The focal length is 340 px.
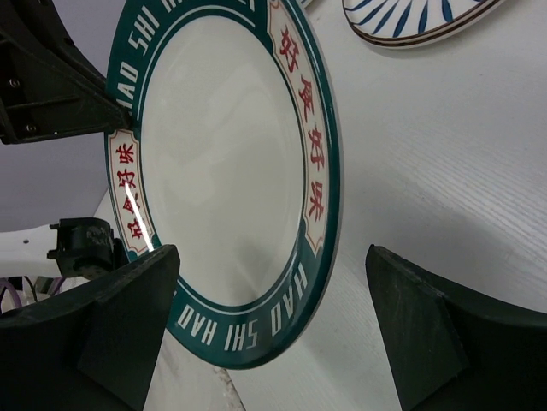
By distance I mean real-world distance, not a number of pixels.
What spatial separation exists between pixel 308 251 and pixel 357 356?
23.0 centimetres

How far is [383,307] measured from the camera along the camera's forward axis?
0.405ft

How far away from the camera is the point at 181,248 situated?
209 millimetres

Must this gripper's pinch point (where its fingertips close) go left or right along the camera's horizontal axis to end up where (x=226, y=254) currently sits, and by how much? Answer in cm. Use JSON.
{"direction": "left", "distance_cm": 2.3}

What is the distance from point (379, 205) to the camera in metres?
0.320

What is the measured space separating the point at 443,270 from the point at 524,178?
8.9cm

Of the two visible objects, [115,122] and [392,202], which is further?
[392,202]

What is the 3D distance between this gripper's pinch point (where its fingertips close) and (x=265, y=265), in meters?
0.008

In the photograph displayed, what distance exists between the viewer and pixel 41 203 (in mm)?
714

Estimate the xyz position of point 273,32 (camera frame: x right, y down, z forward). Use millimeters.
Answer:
(1, -60, 117)

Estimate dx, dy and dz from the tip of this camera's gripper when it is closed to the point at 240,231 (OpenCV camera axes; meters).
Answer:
(-0.015, -0.007, 0.018)

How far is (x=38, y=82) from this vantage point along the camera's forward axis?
0.699ft

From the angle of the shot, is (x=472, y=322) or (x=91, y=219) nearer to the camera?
(x=472, y=322)

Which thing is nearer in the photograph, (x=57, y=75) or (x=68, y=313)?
(x=68, y=313)

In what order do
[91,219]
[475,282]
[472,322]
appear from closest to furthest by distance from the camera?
[472,322] < [475,282] < [91,219]

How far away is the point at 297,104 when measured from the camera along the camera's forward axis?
0.115 m

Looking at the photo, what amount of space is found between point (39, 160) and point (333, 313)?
0.650 metres

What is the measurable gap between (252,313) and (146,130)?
0.137m

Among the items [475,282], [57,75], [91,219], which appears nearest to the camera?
[57,75]

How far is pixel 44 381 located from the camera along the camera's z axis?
0.211ft

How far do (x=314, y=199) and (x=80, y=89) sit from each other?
0.599 feet

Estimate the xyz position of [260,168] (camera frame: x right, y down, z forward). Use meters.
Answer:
(-0.005, -0.016, 0.152)

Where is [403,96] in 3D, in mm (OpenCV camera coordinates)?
(132, -106, 331)

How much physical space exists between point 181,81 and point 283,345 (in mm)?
145

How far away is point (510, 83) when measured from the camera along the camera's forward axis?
0.885ft

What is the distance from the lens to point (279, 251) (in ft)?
0.473

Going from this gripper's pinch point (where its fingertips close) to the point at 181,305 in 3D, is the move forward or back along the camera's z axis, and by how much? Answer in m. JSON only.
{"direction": "forward", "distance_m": 0.050}
